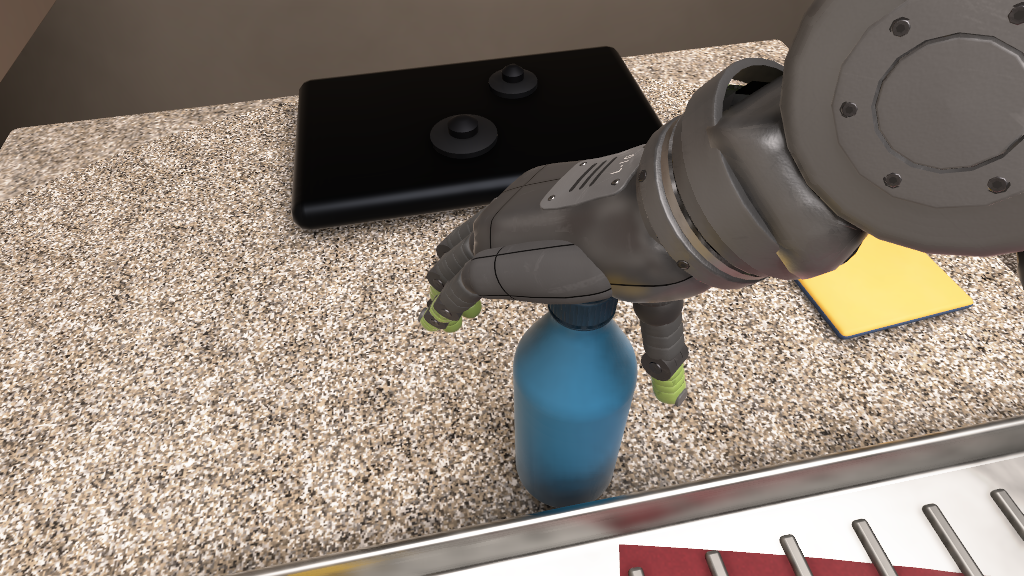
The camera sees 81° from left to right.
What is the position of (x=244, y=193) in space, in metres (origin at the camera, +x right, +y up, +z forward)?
(-0.282, 0.100, 0.638)

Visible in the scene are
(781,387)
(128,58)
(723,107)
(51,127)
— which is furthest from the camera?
(128,58)

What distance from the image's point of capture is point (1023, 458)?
426 mm

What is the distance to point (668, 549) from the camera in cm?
38.8

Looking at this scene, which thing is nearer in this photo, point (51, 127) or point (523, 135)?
point (523, 135)

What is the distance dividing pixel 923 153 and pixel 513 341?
0.402 m

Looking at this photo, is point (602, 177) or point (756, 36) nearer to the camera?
point (602, 177)

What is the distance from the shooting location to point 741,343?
1.645ft

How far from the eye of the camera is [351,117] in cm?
66.6

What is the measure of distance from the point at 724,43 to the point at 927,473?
2.045 meters

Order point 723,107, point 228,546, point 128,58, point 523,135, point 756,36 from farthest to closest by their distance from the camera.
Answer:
point 756,36
point 128,58
point 523,135
point 228,546
point 723,107

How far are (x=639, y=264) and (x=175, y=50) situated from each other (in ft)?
6.711

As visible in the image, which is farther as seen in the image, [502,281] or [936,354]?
[936,354]

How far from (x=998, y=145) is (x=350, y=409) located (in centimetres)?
43.3

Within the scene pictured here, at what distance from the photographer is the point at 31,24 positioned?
3.302 ft

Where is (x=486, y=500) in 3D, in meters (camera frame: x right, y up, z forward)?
(-0.018, -0.147, 0.419)

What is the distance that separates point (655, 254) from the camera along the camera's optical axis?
189 millimetres

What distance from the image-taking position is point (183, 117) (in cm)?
73.4

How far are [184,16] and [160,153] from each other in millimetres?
1342

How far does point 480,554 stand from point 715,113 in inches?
12.11

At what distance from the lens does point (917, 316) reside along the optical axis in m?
0.506

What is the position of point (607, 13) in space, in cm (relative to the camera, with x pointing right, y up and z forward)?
(31.2, 89.7, 197.8)

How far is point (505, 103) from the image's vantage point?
2.225ft
